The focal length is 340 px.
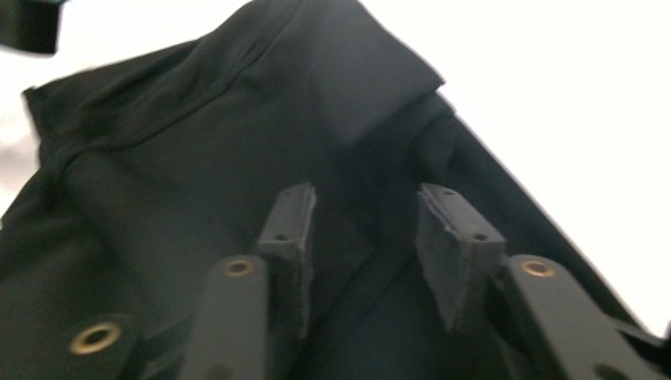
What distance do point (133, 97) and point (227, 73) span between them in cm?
5.6

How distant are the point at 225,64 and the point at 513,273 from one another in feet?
0.579

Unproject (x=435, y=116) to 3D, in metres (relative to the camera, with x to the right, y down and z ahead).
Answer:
(0.037, -0.027, 0.126)

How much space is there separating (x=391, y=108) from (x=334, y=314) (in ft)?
0.238

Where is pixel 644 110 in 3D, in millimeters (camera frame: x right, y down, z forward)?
(142, -37, 156)

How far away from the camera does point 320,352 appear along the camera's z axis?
0.313 ft

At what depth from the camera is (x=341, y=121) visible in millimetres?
136

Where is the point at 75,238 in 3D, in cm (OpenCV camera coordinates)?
(-9.9, 1.8, 13.1)

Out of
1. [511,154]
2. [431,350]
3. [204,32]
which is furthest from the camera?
[204,32]

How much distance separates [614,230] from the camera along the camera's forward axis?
0.422ft

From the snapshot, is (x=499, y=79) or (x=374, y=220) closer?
(x=374, y=220)

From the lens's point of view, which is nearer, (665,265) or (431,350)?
(431,350)

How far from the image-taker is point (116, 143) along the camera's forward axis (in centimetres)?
16.9

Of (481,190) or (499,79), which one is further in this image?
(499,79)

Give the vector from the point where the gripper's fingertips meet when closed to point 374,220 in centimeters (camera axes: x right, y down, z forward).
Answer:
(0.5, 0.3, 1.1)

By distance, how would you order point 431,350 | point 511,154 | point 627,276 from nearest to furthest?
point 431,350, point 627,276, point 511,154

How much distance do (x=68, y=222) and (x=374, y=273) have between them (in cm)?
12.4

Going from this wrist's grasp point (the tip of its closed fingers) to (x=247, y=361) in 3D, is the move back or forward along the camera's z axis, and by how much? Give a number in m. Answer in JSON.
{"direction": "back", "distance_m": 0.066}

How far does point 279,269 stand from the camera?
0.070m

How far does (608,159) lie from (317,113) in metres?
0.127

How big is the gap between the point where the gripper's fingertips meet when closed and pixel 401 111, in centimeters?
4.3

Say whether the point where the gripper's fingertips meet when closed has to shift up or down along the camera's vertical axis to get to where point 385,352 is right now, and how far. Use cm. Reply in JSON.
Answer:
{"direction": "down", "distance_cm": 3.6}

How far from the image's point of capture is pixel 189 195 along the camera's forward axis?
0.479 ft

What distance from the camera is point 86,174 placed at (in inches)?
6.02

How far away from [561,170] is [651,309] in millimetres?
58

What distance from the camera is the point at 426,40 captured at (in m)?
0.197

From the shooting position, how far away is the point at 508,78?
0.573 feet
